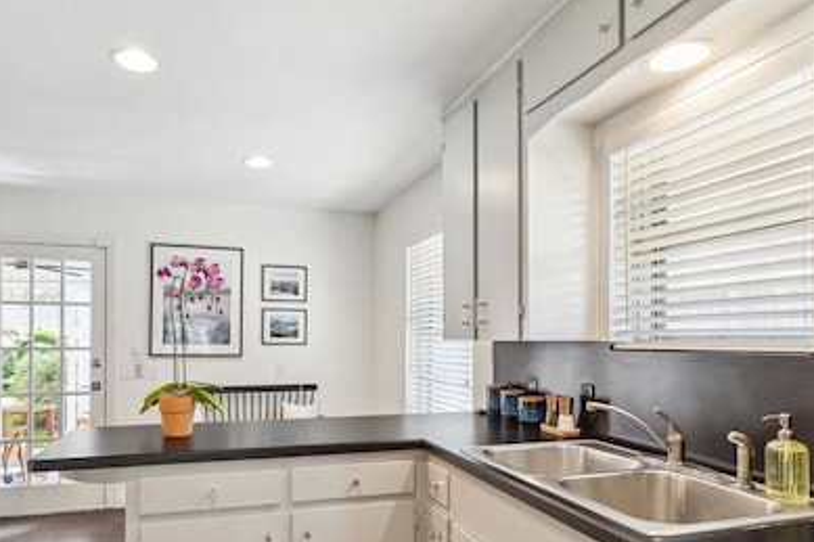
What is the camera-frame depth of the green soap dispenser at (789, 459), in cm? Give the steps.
Edge pixels: (785, 412), (787, 504)
Actual size across the view ≈ 21.3 cm
Apparent size = sqrt((787 - 785)^2 + (504 - 412)^2) = 92 px
Focal length ≈ 540 px
Distance from the camera = focal length * actual size / apparent size = 540 * 21.3 / 92 = 125.0 cm
